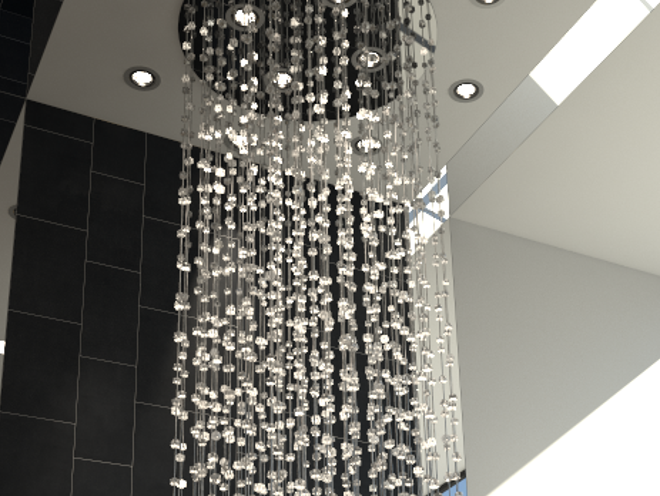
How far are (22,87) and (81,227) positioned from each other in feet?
2.66

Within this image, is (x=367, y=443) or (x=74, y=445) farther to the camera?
(x=367, y=443)

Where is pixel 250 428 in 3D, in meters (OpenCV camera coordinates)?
(-0.32, 0.72, 4.94)

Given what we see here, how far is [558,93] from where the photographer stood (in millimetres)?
6952

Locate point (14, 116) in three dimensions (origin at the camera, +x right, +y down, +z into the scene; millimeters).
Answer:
(-1657, -663, 6894)

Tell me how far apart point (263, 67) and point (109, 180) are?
40.9 inches

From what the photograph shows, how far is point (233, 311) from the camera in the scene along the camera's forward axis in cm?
531

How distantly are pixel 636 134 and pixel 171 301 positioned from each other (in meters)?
2.83

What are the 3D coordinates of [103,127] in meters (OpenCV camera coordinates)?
(-1.24, -0.63, 7.11)

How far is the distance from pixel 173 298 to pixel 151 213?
0.52 m

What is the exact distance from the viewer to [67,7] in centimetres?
642

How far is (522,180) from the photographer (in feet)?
25.0

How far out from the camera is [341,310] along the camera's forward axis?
560 cm

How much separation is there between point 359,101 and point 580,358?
2433 mm

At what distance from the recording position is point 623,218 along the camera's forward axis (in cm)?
798

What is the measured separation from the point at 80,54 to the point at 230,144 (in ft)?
3.35

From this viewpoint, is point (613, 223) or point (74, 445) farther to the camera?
point (613, 223)

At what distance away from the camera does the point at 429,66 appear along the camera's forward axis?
6.77 metres

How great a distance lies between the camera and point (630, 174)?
7583mm

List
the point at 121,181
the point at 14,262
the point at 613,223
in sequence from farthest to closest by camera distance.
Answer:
the point at 613,223, the point at 121,181, the point at 14,262

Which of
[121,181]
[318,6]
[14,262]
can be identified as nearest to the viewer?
[318,6]

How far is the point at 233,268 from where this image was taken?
17.8ft

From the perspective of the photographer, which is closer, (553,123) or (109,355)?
(109,355)
